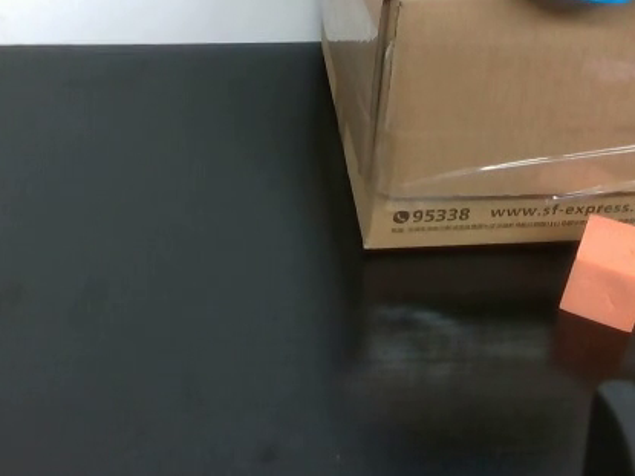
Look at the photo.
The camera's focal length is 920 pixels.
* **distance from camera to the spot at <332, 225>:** 52 cm
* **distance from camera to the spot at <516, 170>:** 47 cm
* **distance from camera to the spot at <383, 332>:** 46 cm
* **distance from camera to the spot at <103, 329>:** 45 cm
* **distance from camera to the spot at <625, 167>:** 47 cm
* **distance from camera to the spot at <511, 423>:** 42 cm
